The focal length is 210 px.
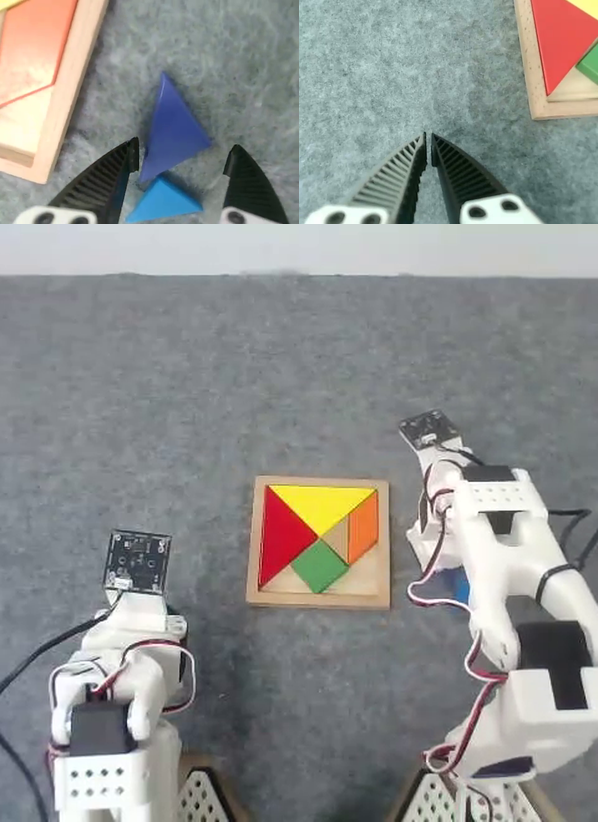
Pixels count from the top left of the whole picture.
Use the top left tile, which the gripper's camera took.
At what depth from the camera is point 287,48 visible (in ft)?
0.33

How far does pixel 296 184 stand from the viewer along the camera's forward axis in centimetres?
13.0

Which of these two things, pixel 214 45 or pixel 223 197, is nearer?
pixel 214 45

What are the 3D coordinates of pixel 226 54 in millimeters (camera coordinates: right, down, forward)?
(38, -26, 101)

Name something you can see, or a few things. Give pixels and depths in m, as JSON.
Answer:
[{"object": "dark blue triangle", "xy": [175, 128], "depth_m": 0.110}, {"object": "light blue triangle", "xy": [163, 201], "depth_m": 0.124}]

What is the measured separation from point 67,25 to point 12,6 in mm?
23

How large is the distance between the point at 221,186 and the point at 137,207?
5.3 centimetres

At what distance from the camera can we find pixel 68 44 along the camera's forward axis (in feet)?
0.30

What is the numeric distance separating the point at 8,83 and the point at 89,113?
0.04 meters

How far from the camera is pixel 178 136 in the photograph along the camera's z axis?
0.11 meters

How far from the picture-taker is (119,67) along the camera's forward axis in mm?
104

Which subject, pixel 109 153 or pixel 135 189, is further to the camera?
pixel 135 189

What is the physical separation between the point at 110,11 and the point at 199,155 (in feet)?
0.29

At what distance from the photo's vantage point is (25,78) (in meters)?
0.10

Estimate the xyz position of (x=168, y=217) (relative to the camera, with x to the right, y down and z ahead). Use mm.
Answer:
(14, 71, 140)

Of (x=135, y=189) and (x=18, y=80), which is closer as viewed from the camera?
(x=18, y=80)

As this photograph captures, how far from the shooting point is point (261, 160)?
12.3 centimetres

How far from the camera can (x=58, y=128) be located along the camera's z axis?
109 mm
